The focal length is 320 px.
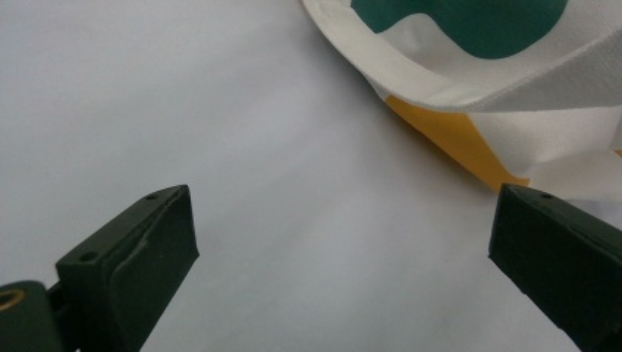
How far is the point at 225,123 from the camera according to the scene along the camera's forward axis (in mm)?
195

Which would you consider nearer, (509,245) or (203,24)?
(509,245)

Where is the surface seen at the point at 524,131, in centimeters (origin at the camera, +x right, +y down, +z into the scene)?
(10.8, -2.3, 16.1)

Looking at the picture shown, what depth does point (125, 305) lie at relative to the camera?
2.45 inches

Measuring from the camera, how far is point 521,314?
0.592 feet

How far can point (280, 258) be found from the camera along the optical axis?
0.550ft

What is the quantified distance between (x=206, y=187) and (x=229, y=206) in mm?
17

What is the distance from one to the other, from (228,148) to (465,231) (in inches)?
6.02

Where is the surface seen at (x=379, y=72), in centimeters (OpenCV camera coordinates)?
(3.8, -5.8, 17.9)

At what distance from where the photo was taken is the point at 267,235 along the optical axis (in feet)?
0.563

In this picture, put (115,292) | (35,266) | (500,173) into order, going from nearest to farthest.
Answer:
(115,292) → (35,266) → (500,173)

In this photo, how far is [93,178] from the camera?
0.167 m

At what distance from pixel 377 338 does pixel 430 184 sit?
9.9 centimetres

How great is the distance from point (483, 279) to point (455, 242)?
0.025 metres

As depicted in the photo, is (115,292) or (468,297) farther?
(468,297)

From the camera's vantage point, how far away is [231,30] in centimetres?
22.9

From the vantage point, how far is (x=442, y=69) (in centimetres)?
17.4
